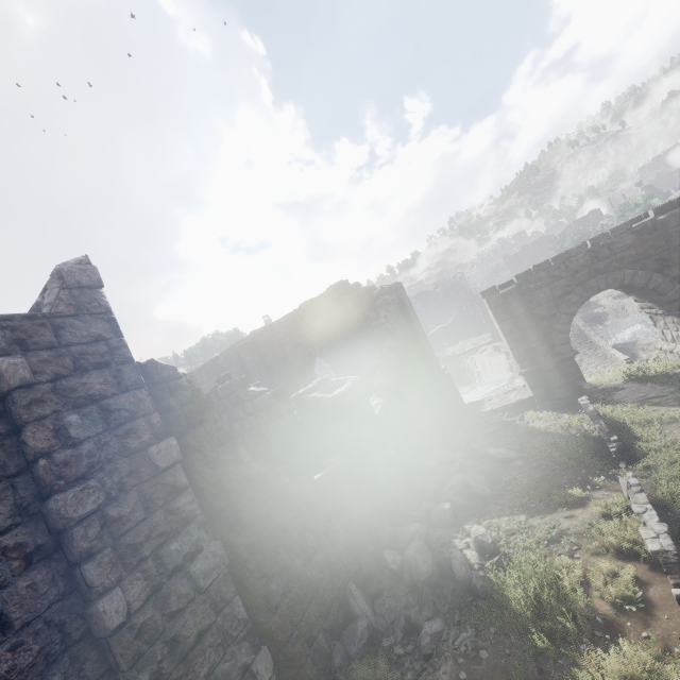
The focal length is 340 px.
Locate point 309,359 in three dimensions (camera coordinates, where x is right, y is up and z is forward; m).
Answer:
(-1.78, -1.16, 20.02)

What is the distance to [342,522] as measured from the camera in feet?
22.6

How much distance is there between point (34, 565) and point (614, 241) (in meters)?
17.3

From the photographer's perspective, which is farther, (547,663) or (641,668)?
(547,663)

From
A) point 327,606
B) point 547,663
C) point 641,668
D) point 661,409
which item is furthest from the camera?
point 661,409

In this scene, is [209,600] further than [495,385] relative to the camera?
No

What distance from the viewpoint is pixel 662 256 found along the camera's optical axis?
40.5 ft

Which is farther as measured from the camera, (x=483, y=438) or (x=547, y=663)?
(x=483, y=438)

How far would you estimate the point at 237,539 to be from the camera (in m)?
4.86

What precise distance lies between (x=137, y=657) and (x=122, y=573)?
747mm

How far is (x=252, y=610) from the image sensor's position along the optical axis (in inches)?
181

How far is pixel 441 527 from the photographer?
7.28m

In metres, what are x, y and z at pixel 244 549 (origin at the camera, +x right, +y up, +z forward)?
(-1.37, -3.02, 4.89)

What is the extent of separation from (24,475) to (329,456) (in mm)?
6089

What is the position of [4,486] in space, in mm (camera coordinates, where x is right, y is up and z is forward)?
(-3173, -1383, 3219)

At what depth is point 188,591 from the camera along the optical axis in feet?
12.6

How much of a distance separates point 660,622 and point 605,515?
7.57ft

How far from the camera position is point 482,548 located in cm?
631

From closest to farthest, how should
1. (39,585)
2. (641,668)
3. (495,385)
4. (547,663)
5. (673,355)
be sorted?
(39,585), (641,668), (547,663), (673,355), (495,385)

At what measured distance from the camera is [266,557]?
512cm

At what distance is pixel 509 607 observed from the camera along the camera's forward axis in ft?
15.6

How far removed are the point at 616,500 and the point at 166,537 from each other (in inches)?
294

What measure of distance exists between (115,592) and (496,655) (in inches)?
185
